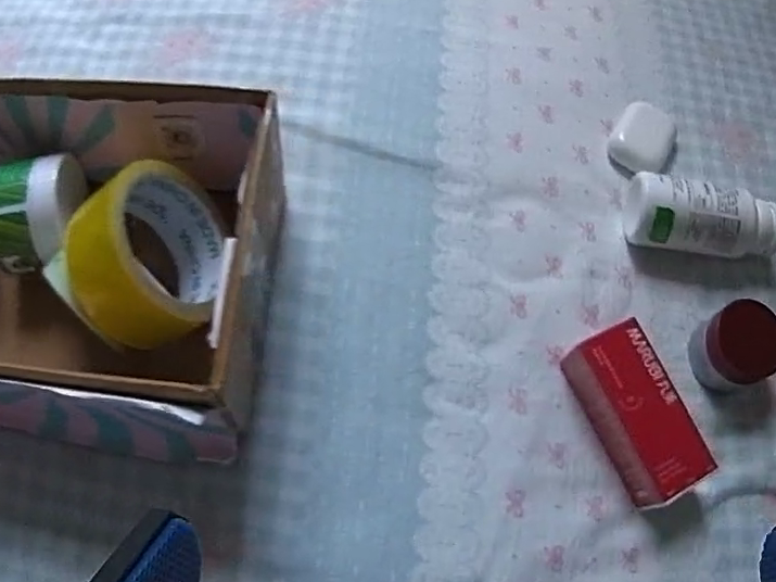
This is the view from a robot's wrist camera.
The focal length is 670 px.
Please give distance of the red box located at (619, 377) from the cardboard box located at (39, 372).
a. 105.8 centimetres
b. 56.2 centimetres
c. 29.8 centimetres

c

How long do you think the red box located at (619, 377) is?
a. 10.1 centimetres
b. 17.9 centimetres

a

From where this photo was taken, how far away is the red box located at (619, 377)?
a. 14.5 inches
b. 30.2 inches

a

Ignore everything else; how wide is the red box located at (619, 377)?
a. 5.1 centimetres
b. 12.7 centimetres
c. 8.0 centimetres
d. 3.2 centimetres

a

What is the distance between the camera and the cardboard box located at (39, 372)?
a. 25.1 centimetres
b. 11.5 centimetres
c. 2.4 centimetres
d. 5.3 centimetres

a

